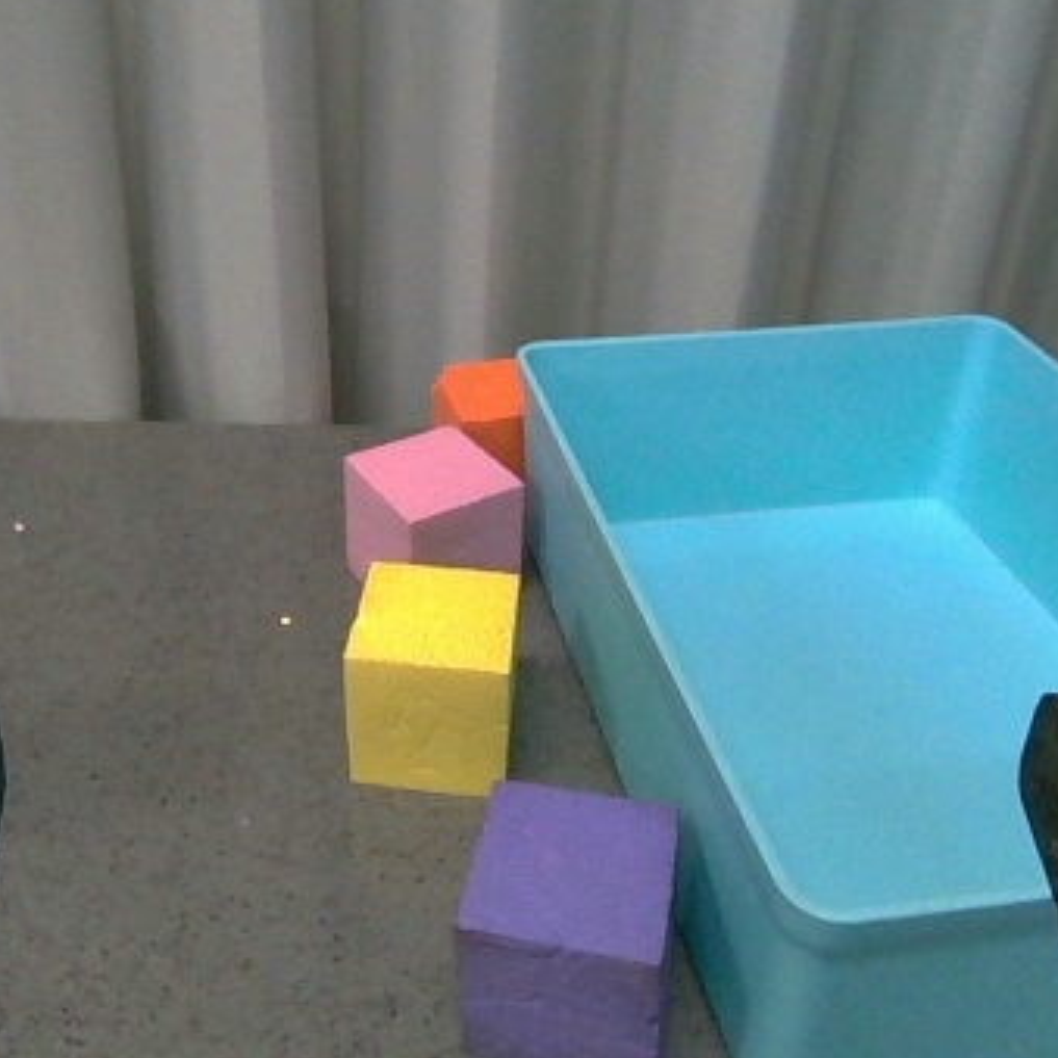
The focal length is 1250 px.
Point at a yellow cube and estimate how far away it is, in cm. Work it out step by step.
Location: (429, 660)
Edges: (420, 788), (436, 567)
Apparent span = sqrt((436 - 420)^2 + (788 - 567)^2) = 222 px
Actual span: about 8.2 cm
Distance = focal length * actual span / apparent span = 1250 * 8.2 / 222 = 46.2 cm
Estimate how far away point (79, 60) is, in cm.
62.6
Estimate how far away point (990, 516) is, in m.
0.595
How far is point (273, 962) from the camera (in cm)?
40.3
